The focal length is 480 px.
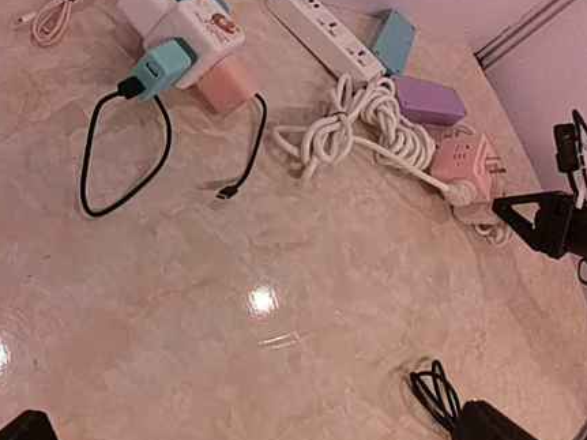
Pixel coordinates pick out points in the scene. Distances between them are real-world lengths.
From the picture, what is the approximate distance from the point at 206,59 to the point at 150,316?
0.204 m

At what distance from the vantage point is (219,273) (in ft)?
1.222

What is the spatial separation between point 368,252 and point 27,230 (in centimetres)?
31.3

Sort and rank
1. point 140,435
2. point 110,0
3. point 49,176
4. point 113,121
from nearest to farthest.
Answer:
point 140,435 < point 49,176 < point 113,121 < point 110,0

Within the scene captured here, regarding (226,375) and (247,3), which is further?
(247,3)

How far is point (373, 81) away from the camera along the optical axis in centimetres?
54.2

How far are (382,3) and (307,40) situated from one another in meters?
0.202

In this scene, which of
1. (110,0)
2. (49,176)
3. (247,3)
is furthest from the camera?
(247,3)

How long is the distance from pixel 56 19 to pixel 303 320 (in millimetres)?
338

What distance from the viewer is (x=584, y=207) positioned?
1.511ft

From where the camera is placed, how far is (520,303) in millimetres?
611

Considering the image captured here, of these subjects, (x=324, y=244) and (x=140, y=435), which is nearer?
(x=140, y=435)

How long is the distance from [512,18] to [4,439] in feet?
3.273

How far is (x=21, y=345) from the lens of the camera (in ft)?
0.873

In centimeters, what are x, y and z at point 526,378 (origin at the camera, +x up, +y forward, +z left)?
(-20.6, 55.7, -30.6)

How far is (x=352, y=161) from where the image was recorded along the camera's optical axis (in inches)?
20.34

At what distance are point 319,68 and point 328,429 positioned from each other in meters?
0.394

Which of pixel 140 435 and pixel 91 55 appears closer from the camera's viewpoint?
pixel 140 435

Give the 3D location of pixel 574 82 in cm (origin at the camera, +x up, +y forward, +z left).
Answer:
(25.6, 80.0, -54.8)

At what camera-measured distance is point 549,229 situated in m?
0.476

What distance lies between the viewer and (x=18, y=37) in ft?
1.125

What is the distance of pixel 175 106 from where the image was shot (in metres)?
0.410

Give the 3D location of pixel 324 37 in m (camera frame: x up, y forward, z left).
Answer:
(0.211, 0.533, -0.039)
